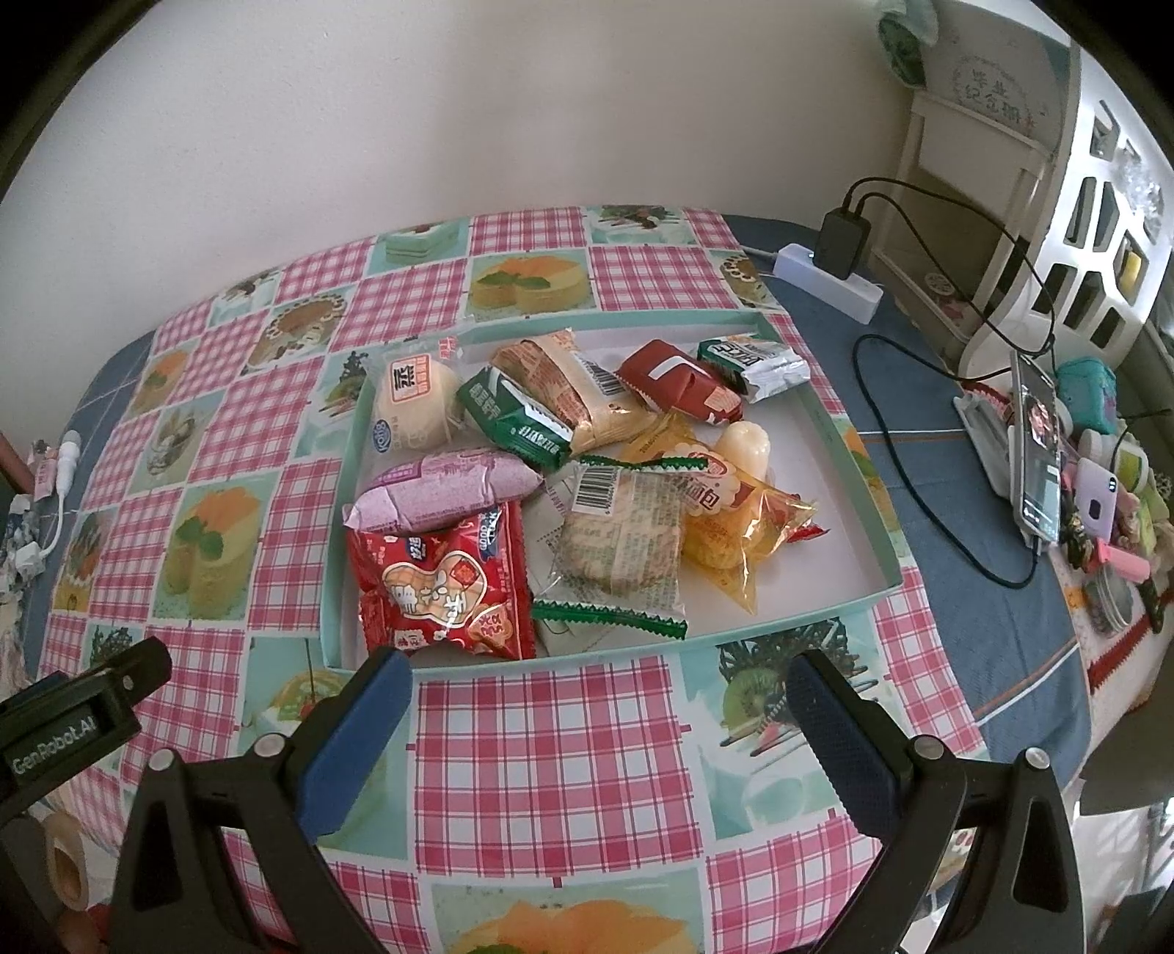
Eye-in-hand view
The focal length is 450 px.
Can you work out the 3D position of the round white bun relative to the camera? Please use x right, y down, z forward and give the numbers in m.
(-0.100, -0.060, 0.233)
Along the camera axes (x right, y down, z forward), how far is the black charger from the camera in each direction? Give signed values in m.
(0.233, -0.245, 0.338)
